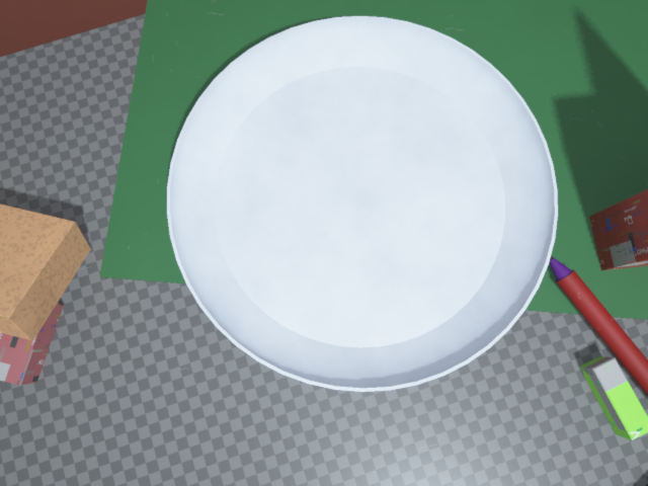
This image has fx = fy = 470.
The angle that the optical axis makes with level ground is 79°.
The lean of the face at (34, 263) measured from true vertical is 66°.
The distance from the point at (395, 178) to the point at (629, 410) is 227 mm.
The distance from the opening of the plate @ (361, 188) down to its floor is 25 mm.
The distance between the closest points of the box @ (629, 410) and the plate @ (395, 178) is 64 mm.
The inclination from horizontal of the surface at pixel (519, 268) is 41°.
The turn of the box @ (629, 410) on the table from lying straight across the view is 66°.
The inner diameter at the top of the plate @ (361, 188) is 274 mm.
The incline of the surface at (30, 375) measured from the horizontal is 90°.
